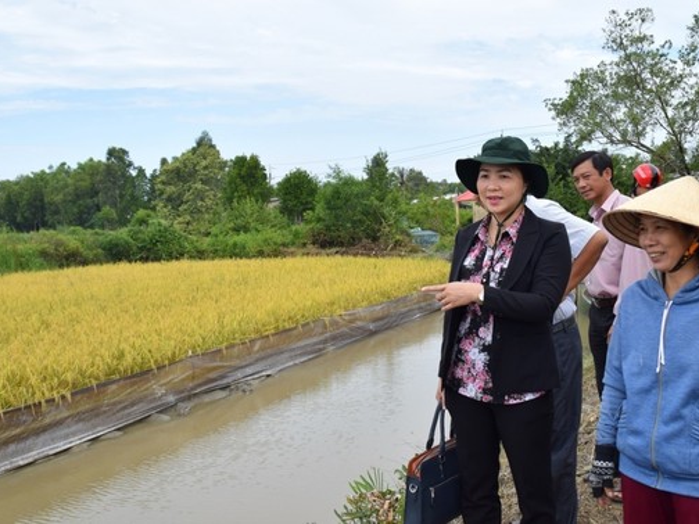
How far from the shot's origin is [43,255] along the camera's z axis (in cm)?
1563

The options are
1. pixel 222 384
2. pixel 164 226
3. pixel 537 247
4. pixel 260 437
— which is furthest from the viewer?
pixel 164 226

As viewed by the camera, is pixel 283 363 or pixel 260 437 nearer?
pixel 260 437

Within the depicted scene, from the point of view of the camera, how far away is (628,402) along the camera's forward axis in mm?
1569

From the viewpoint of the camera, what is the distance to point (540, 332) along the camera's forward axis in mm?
1819

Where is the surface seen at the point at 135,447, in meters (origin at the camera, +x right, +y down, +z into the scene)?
(-1.42, 1.23, 4.63)

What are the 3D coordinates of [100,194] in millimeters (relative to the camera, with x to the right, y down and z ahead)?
(-14415, -3896, 40429)

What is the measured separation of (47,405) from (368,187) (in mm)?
14515

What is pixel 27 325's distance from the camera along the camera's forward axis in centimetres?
713

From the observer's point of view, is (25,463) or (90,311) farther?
(90,311)

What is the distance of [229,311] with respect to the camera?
763cm

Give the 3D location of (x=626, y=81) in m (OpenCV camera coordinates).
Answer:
(5.86, -3.83, 14.93)

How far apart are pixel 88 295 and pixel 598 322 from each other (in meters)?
8.04

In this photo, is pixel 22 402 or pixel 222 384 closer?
pixel 22 402

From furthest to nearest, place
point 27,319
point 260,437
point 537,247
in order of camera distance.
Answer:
point 27,319, point 260,437, point 537,247

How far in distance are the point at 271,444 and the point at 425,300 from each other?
5.69m

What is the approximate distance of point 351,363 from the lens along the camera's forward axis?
705cm

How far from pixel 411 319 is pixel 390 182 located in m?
11.5

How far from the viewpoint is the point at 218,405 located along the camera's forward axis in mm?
5564

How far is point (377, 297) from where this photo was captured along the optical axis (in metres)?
9.47

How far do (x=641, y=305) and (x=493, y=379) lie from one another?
42cm

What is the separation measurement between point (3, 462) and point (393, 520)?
2566 mm

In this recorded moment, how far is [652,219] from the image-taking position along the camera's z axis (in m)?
1.56
